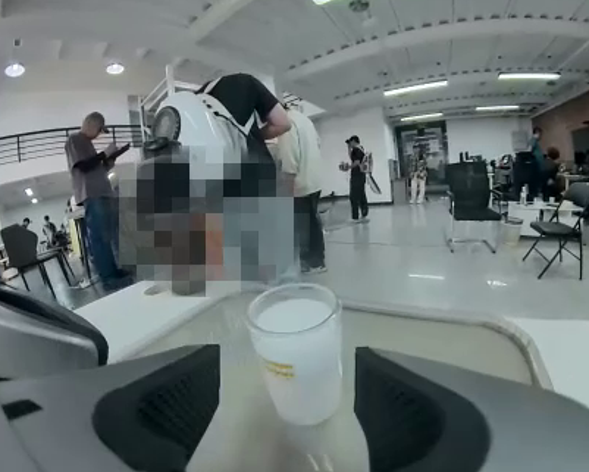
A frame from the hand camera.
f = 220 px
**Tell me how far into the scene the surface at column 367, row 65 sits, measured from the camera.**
Approximately 342.3 centimetres.

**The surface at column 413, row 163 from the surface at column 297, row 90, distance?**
Roughly 345.0 centimetres in a straight line.

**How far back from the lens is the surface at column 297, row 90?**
The surface at column 297, row 90 sits about 395.0 centimetres away.

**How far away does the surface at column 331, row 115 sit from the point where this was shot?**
That's 526.6 centimetres.

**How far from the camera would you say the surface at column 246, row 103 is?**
Somewhere near 85.6 centimetres.

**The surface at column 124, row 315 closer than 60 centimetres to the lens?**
yes

